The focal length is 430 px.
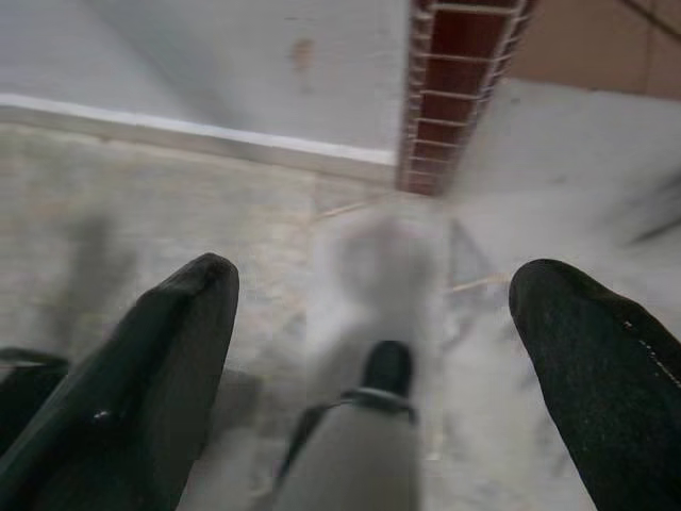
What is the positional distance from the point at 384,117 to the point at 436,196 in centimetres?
22.5

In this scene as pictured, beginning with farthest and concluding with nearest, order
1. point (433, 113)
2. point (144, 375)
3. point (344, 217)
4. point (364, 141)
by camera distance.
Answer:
point (344, 217), point (364, 141), point (433, 113), point (144, 375)

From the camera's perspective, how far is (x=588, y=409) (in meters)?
0.074

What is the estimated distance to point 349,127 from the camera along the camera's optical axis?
20.32 inches

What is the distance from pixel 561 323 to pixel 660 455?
27 millimetres

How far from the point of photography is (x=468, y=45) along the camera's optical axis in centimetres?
27.0

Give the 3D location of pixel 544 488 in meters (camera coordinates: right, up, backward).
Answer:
(0.282, -0.325, -0.601)

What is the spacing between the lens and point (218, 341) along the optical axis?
8.9cm

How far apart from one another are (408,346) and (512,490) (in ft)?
0.793

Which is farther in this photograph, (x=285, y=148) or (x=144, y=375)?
(x=285, y=148)

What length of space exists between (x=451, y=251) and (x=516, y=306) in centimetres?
56.6

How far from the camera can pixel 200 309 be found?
7.6 cm

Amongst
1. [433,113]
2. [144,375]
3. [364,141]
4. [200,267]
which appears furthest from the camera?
[364,141]

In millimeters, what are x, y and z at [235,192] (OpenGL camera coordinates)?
(-173, 101, -702)

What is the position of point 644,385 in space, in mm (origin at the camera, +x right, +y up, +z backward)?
(44, -19, -63)

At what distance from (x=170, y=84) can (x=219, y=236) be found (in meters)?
0.261

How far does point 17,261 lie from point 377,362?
666 mm

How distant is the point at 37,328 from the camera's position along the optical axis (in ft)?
2.458

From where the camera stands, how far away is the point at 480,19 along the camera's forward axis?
9.66 inches

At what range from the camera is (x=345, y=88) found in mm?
426

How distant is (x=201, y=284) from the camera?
0.262ft

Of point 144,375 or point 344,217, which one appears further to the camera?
point 344,217

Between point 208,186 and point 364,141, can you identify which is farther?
point 208,186
